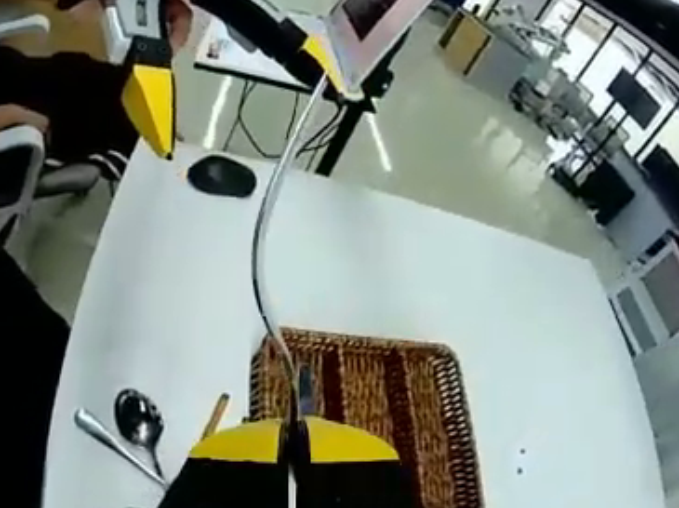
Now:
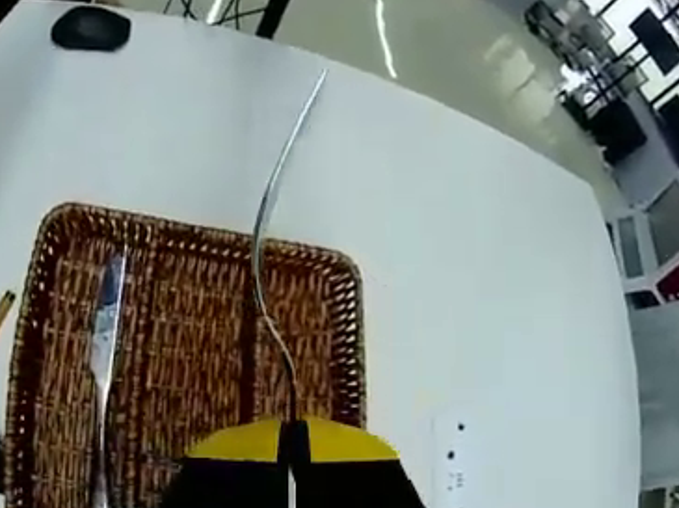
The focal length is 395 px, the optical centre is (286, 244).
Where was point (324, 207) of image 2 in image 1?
[417, 314]
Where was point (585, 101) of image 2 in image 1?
[573, 169]
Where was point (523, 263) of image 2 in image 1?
[545, 334]
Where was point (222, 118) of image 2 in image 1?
[340, 254]
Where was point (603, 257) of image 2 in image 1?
[607, 324]
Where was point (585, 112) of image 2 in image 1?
[574, 180]
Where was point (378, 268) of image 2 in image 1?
[456, 352]
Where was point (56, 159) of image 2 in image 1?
[232, 290]
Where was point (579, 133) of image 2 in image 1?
[570, 201]
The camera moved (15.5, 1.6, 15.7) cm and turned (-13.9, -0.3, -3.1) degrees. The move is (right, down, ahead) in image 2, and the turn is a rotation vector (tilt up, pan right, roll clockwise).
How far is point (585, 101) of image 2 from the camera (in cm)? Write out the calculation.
Same point in image 1: (573, 169)
Lens distortion: too large to triangulate
Estimated depth ≈ 325.0 cm
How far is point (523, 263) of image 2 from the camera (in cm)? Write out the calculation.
Same point in image 1: (545, 334)
Lens distortion: too large to triangulate
Estimated depth ≈ 49.7 cm
